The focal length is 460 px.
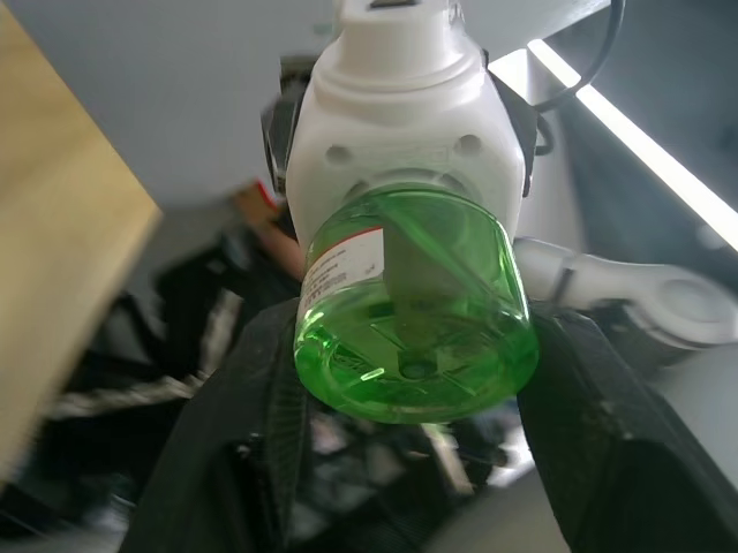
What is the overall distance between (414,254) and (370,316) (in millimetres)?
12

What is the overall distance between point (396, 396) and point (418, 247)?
0.085ft

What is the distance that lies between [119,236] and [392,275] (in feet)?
1.43

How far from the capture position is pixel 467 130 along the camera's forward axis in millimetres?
85

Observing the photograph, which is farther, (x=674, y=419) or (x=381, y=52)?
(x=381, y=52)

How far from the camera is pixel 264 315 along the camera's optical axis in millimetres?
85

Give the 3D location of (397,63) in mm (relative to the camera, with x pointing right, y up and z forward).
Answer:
(6, 42, 90)

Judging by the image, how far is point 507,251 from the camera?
3.20 inches

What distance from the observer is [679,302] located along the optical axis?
271 millimetres

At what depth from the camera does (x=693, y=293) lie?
0.28m

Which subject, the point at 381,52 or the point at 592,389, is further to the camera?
the point at 381,52

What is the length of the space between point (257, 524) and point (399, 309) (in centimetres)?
3.6

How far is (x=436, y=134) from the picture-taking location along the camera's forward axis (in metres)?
0.09

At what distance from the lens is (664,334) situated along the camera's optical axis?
0.860 feet

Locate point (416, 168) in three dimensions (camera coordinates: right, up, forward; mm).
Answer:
(10, 22, 96)

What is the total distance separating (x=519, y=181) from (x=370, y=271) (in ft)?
0.13

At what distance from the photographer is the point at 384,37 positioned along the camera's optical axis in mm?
90

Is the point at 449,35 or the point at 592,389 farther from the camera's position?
the point at 449,35

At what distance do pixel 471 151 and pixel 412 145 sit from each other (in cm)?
1.2

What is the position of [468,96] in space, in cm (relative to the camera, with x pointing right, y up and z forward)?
(1.9, 3.4, 8.7)

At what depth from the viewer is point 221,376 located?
6.9cm
